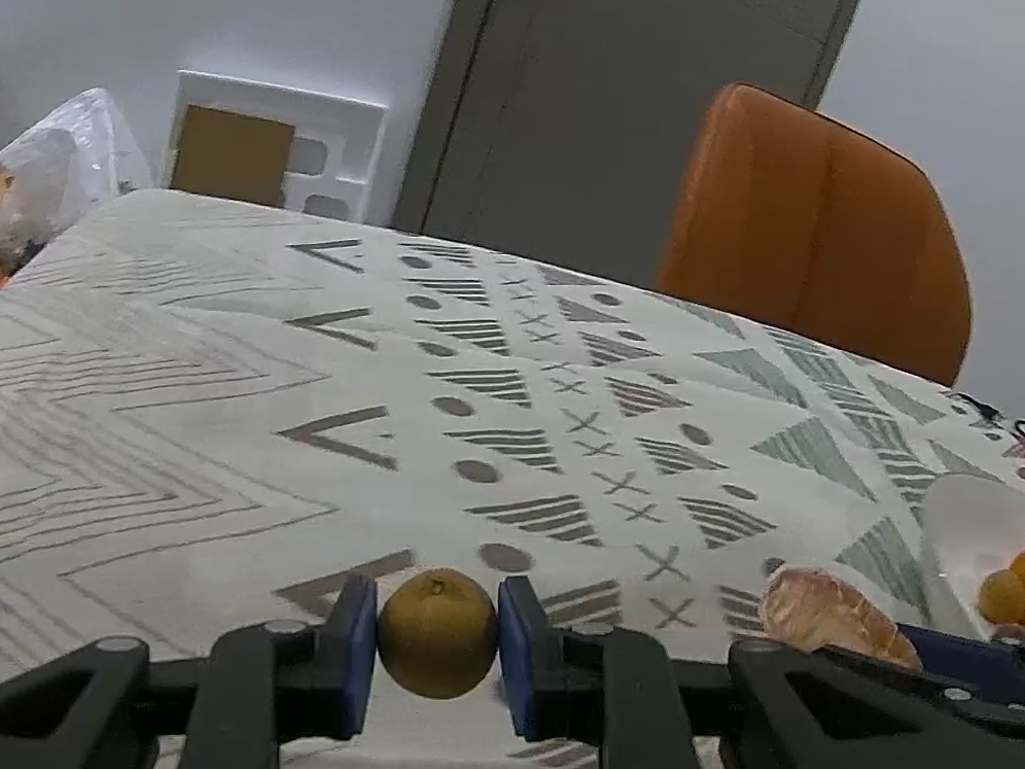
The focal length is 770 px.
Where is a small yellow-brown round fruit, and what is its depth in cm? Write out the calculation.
Pixel: (439, 628)
Edge pixels: (437, 569), (437, 698)
Size in the image = 698 − 569 = 129 px
Physical size ≈ 2.2 cm
Distance = focal length × physical size ÷ size in the image = 770 × 2.2 ÷ 129 = 13.1 cm
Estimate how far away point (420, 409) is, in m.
0.32
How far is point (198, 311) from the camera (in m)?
0.34
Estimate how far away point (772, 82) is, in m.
1.55
